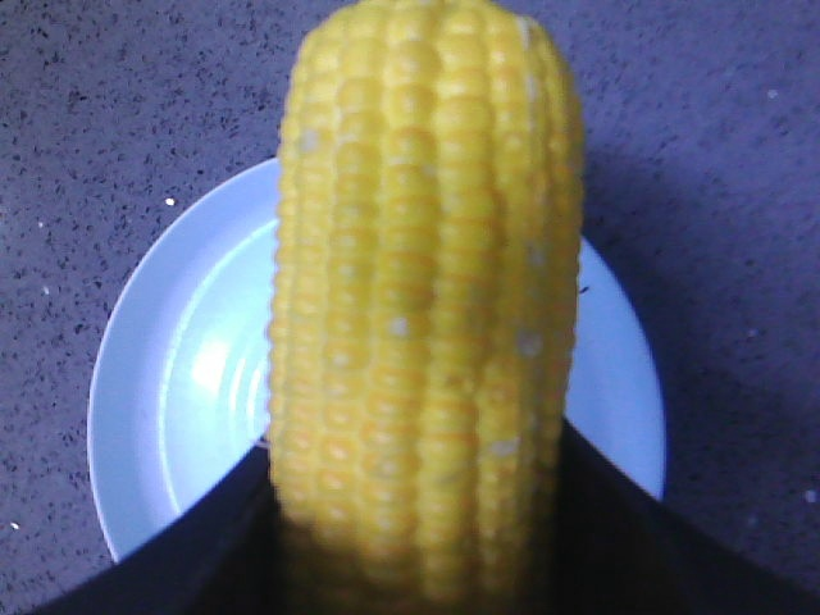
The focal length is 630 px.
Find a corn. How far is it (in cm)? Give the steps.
Pixel: (431, 147)
Opposite edges: (273, 300), (574, 315)
Span in pixels = √((574 - 273)² + (315 - 300)²) = 301 px
Actual span ≈ 4.2 cm
Depth = focal length · actual span / span in pixels = 630 · 4.2 / 301 = 8.8 cm
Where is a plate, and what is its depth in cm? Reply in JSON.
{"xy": [177, 413], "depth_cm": 22.5}
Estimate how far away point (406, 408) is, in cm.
7.7
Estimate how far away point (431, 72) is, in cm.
8.2
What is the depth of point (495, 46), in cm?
8.4
